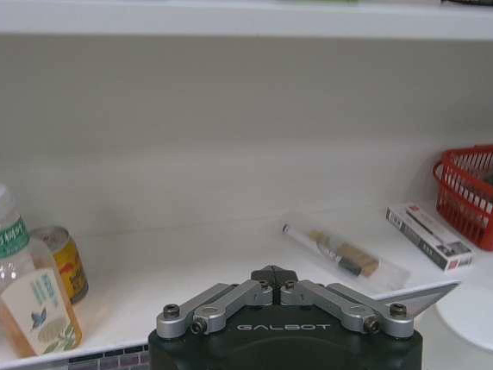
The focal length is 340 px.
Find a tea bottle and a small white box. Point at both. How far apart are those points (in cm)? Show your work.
Tea bottle: at (13, 284), depth ≈ 29.6 cm
Small white box: at (428, 236), depth ≈ 54.4 cm
Gap across the image ≈ 49.2 cm
Depth gap = 54.4 - 29.6 = 24.8 cm
Distance = sqrt(gap across the image^2 + depth gap^2) = sqrt(49.2^2 + 24.8^2) = 55.1 cm
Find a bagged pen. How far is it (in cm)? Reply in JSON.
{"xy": [340, 254], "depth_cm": 50.7}
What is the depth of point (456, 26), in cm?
24.5
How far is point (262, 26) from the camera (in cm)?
21.6
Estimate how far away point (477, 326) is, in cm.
31.1
